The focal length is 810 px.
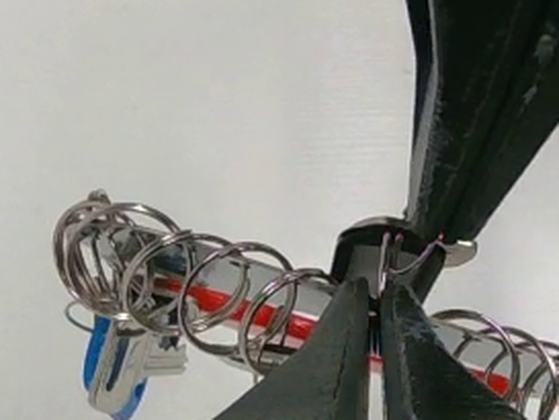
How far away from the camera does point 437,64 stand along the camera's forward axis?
109 millimetres

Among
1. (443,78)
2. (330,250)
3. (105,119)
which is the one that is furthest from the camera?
(105,119)

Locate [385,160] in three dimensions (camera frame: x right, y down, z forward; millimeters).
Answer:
(60, -27, 442)

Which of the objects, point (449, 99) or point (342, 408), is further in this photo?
point (449, 99)

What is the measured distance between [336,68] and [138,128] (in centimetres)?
11.8

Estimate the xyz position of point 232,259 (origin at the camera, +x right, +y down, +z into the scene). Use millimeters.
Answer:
(-9, 10, 168)

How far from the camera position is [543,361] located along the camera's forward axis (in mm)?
178

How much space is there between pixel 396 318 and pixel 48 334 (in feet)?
1.089

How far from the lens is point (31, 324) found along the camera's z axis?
42.5 cm

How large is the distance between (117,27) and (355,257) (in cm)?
37.1

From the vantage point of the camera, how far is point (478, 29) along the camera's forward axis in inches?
3.97

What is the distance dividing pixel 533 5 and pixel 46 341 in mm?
367

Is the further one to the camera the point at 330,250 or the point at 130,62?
the point at 130,62

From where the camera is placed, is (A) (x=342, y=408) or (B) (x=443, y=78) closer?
(A) (x=342, y=408)

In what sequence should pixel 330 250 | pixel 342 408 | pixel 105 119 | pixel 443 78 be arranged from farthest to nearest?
pixel 105 119, pixel 330 250, pixel 443 78, pixel 342 408

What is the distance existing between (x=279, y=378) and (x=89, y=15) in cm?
44.0

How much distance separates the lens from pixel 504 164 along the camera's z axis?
0.123 metres

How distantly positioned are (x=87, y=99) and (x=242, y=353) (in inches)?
13.23

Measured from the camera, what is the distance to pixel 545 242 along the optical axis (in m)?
0.414

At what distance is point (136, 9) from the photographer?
19.67 inches

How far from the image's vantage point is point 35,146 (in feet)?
1.531

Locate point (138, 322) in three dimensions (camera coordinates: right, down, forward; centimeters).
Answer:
(-2.8, 2.3, 17.1)

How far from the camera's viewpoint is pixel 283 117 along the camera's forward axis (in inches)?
18.09
